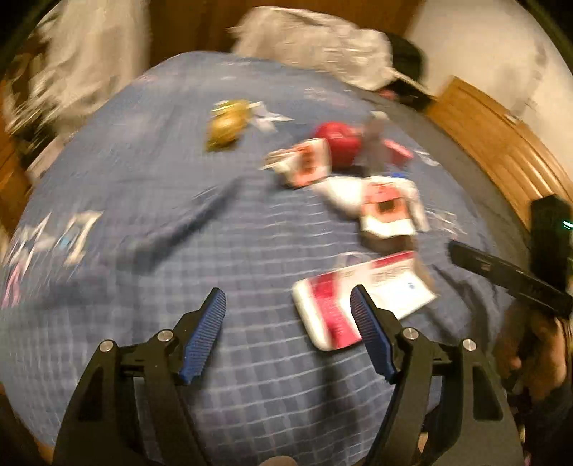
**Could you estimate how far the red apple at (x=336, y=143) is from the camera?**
26.5 centimeters or so.

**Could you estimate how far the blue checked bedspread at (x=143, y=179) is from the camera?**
18.7 centimeters or so.

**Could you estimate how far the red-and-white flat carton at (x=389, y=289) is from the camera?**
18.1 centimeters or so.

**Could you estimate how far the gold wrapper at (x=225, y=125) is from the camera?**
22.8 centimeters or so.

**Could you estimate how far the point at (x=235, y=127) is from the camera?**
23.5 centimeters or so.

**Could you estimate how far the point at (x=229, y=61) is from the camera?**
63.7 centimeters or so.

